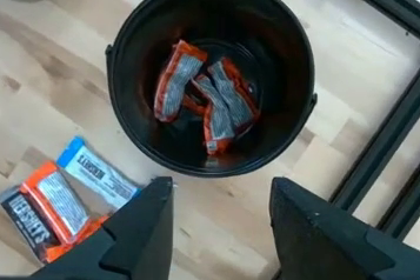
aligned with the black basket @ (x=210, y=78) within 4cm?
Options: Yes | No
Yes
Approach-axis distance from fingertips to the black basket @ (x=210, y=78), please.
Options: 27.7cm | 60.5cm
27.7cm
